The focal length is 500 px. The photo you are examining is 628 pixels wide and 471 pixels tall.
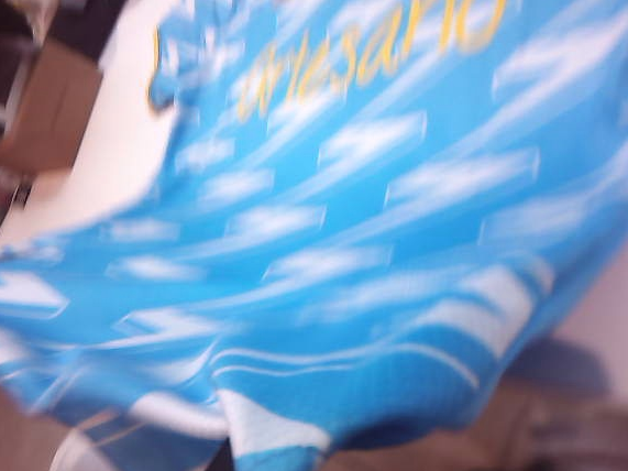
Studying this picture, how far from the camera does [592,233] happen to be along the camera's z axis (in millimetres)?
220

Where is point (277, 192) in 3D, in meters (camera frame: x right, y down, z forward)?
(-0.026, -0.032, 0.365)

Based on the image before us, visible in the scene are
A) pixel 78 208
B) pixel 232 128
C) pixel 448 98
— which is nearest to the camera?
pixel 448 98

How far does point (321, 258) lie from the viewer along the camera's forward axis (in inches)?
12.07

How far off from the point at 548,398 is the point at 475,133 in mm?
140

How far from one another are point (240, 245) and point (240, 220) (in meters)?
0.024

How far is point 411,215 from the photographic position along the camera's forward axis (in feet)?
0.922

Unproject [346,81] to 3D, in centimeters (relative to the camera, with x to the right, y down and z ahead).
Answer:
(2.3, -10.8, 35.5)

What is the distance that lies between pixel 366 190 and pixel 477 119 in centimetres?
7.6

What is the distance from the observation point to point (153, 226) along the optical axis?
440mm

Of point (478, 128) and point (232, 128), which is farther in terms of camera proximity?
point (232, 128)

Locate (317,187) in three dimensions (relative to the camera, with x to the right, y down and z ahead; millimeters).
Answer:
(2, -33, 341)

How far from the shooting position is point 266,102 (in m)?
0.412

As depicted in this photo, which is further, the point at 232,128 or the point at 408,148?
the point at 232,128

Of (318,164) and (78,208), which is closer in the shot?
(318,164)

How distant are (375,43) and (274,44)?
114mm

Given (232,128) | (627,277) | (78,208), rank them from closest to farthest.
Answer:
(627,277) → (232,128) → (78,208)

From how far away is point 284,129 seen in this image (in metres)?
0.385

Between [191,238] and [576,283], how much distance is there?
0.922 ft

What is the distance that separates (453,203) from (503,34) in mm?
103

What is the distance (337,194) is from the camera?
326 millimetres

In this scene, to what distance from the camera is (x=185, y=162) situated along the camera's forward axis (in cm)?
46.4

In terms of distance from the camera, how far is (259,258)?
342mm
